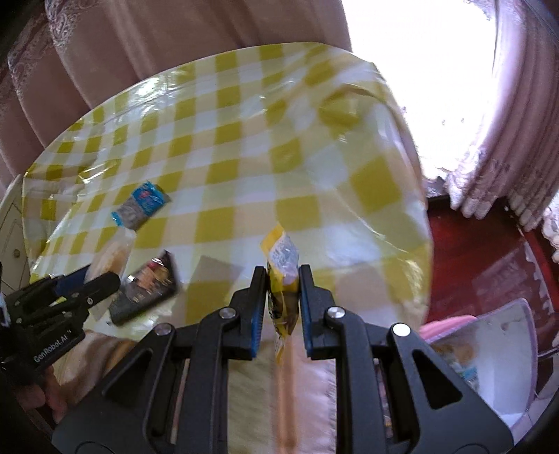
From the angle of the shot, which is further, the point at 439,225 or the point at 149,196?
the point at 439,225

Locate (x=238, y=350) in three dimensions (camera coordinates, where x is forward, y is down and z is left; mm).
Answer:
(67, 48, 16)

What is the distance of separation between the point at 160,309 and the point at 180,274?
2.02 inches

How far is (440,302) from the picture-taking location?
2.327 ft

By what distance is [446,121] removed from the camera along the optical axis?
676mm

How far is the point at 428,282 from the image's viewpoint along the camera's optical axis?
0.183m

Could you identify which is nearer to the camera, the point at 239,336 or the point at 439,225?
the point at 239,336

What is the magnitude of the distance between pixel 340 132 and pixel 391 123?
7.2 cm

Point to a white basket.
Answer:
(489, 353)

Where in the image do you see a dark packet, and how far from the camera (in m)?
(147, 290), 0.212 m

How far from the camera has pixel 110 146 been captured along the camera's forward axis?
0.443 metres

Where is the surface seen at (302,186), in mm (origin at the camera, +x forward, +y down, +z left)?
(300, -45, -29)

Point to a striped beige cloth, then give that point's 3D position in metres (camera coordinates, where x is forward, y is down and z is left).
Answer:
(287,384), at (0.114, 0.113, -0.003)

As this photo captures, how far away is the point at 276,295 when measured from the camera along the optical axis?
0.104 m

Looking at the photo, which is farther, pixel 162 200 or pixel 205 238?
pixel 162 200

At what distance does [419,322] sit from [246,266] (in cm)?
20.0

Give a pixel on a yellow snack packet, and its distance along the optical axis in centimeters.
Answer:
(281, 272), 10.4 centimeters

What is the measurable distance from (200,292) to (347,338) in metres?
0.199

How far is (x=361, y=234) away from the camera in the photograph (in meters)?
0.240

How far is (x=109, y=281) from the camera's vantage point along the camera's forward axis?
0.393ft

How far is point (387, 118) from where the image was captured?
209mm
